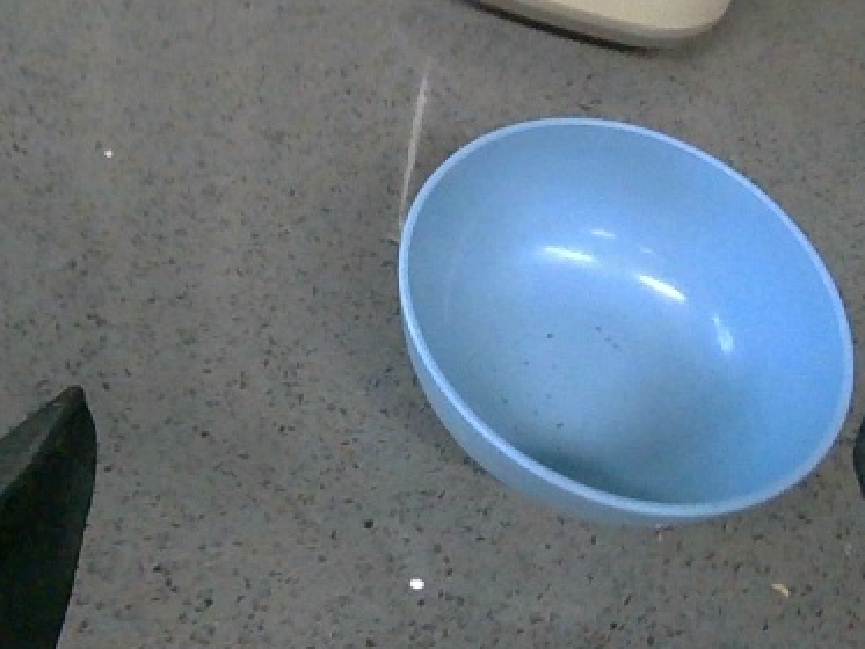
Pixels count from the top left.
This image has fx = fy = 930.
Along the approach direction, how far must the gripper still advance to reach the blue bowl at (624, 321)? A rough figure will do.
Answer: 19cm.
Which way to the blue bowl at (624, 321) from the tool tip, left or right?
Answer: Right.
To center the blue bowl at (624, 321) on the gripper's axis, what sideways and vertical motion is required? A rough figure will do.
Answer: Right: 8cm, down: 12cm.
